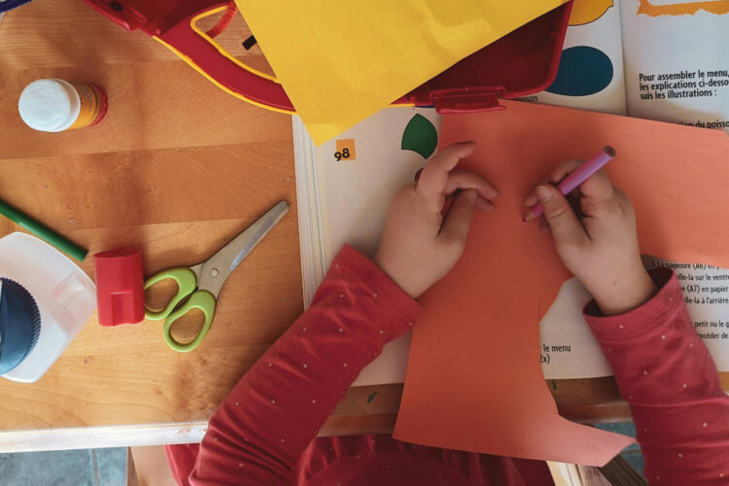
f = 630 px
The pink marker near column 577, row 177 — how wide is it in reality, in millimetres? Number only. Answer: 9
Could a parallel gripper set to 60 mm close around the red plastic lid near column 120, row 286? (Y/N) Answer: Y.
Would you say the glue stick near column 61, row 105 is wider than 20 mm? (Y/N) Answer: Y.
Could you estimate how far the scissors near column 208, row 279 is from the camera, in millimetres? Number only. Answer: 492
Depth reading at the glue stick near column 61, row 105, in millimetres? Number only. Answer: 448
